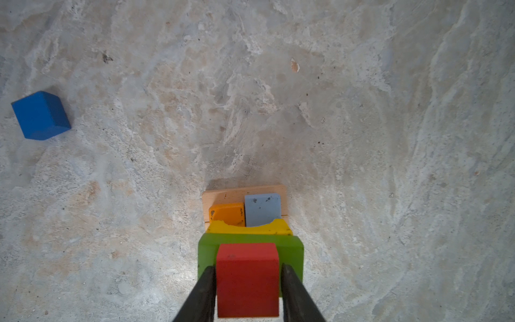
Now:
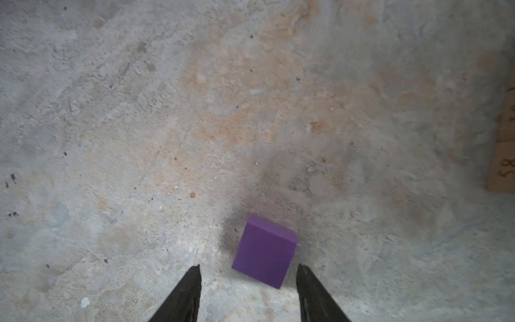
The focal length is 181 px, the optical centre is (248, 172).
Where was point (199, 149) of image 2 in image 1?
[44, 283]
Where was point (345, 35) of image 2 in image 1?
[118, 200]
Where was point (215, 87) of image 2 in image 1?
[46, 242]
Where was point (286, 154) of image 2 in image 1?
[100, 275]
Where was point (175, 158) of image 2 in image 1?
[28, 292]
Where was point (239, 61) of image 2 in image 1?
[58, 224]
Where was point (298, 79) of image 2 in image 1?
[96, 229]
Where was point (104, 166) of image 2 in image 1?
out of view
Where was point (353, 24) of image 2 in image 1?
[121, 194]
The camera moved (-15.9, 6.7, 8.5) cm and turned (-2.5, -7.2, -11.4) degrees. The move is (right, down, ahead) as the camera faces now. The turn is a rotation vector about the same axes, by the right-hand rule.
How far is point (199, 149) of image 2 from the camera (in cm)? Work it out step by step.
In image 1: (44, 283)
Lens distortion: small, but non-square pixels can throw off triangulation
Depth: about 11.8 cm
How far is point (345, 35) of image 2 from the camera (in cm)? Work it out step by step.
In image 1: (118, 200)
Lens distortion: small, but non-square pixels can throw off triangulation
Depth: about 10.3 cm
